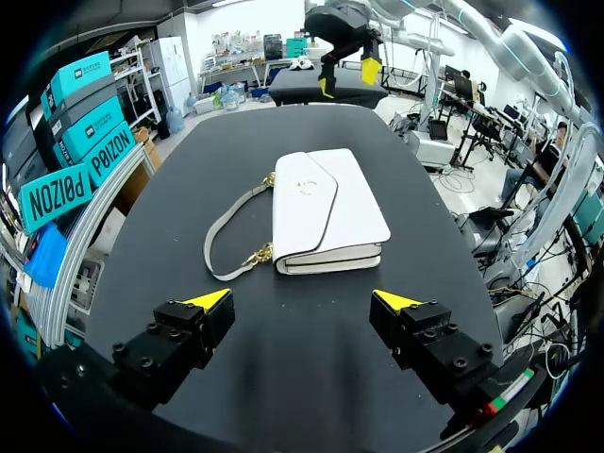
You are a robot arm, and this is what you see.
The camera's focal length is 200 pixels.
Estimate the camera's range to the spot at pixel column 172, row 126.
Roughly 2.62m

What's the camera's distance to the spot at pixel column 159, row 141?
Roughly 2.66m

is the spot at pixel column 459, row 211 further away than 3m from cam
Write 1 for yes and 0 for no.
0

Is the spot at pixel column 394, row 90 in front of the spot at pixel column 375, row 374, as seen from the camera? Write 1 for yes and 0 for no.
0

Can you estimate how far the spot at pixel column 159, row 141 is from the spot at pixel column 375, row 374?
Roughly 3.98m

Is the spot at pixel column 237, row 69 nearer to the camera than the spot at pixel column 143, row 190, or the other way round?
The spot at pixel column 143, row 190

